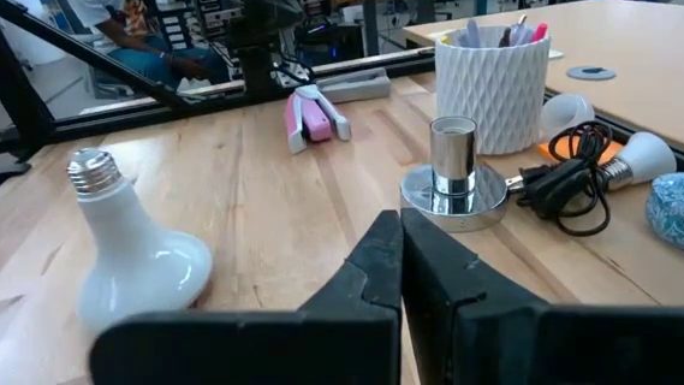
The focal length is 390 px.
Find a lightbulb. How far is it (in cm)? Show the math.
Location: (643, 161)
Edge pixels: (628, 138), (644, 180)
Apparent size = sqrt((644 - 628)**2 + (180 - 138)**2) = 45 px
Actual size ~ 4.2 cm
Distance from the camera = focal length * actual size / apparent size = 390 * 4.2 / 45 = 36.4 cm
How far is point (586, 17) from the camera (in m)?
1.07
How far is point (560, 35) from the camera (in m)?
0.91
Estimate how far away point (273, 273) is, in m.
0.31
